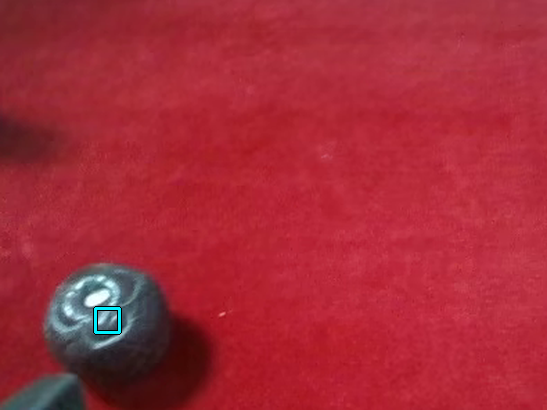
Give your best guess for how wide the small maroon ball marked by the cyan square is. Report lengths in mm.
57

